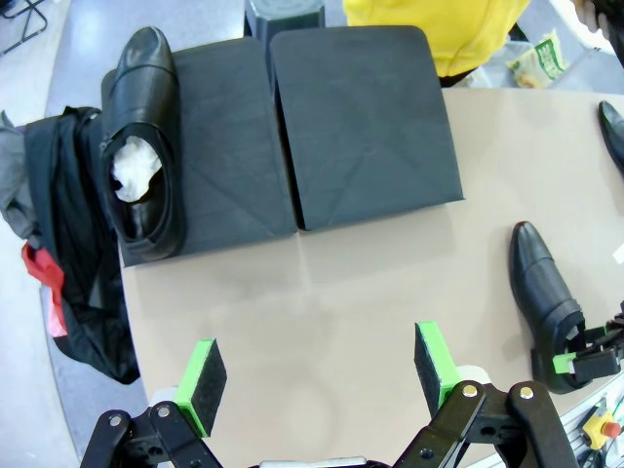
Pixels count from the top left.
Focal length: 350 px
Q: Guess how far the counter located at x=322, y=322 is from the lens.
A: 454 millimeters
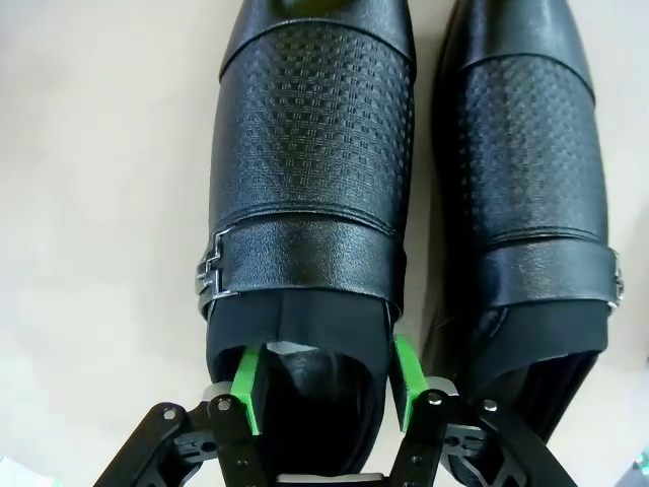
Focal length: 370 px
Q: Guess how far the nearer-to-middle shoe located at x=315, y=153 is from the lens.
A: 110 millimeters
